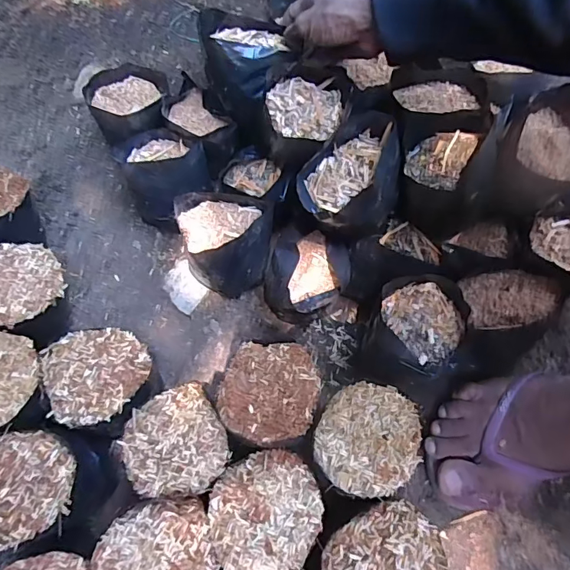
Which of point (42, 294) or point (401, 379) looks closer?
point (42, 294)

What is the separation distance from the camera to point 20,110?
0.675 m

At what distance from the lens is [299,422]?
0.389m

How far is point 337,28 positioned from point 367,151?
114mm

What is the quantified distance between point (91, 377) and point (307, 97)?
35.9 cm

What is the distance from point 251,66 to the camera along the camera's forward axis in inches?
19.49

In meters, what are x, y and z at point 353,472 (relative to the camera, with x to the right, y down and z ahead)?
(0.056, 0.153, 0.378)

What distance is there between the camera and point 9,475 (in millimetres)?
364

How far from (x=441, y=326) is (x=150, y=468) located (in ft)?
0.972

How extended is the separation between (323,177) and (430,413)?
0.910 ft

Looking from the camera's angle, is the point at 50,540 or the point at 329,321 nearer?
the point at 50,540

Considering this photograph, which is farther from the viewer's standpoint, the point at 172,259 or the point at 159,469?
the point at 172,259

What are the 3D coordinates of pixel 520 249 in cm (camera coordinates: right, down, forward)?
(24.2, -3.6, 47.6)

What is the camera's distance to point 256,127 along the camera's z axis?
543mm

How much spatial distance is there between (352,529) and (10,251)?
15.87 inches

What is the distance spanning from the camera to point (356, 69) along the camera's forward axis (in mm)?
514

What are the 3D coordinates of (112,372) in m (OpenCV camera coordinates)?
(-0.156, 0.079, 0.419)

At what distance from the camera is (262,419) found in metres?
0.393

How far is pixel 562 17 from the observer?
1.029ft

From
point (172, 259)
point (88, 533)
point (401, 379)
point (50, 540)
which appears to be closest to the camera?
point (50, 540)

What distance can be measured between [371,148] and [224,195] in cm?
16.5

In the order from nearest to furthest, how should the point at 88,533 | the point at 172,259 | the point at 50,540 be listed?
1. the point at 50,540
2. the point at 88,533
3. the point at 172,259

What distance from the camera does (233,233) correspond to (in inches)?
19.38
